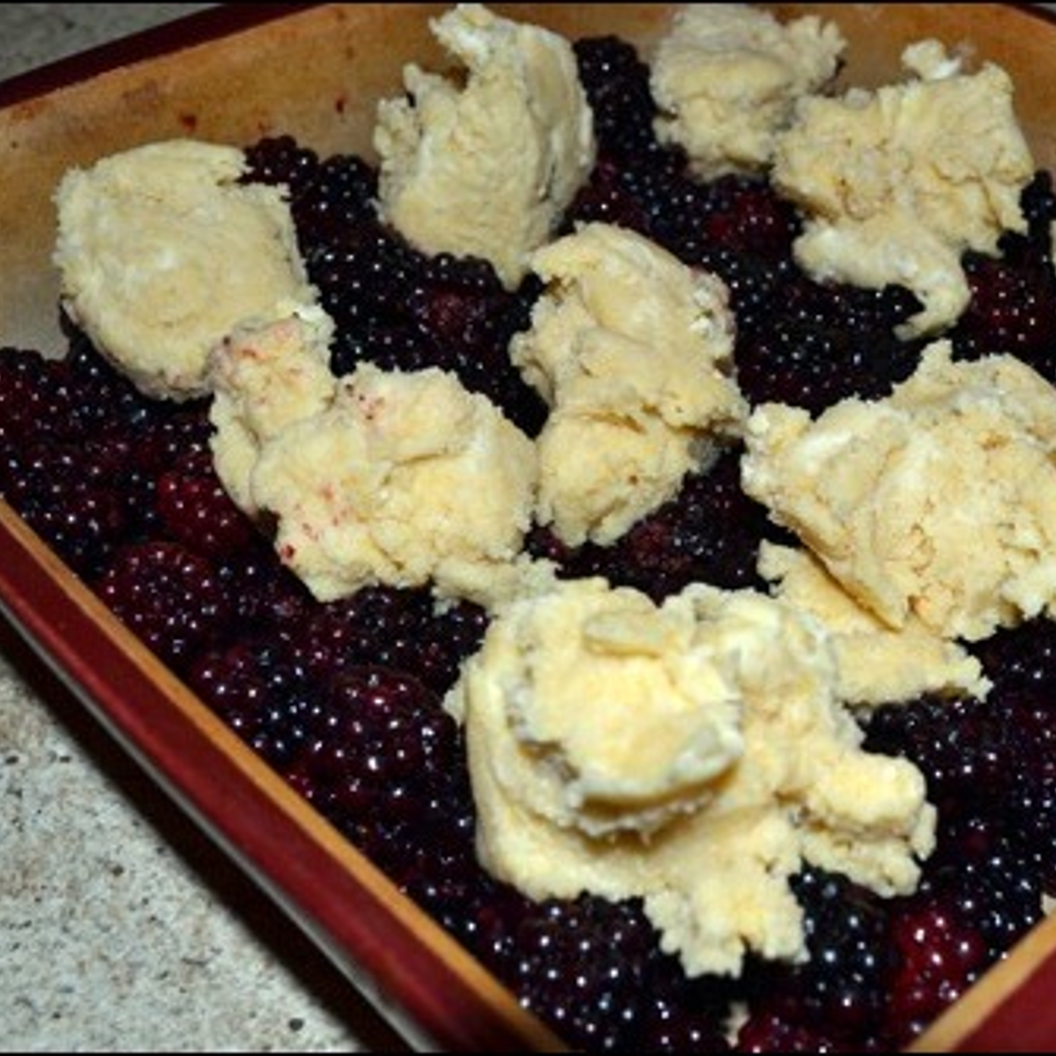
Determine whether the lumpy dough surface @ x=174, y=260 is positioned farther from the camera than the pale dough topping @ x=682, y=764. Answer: Yep.
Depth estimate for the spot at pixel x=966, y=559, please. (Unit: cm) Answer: 44.0 cm.
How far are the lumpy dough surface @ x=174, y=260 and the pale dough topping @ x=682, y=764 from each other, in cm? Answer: 15.9 cm.
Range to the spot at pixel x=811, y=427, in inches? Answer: 17.7 in.
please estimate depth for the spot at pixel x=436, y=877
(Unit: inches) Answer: 16.5 in.
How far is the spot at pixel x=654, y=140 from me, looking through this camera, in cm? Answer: 54.7 cm.
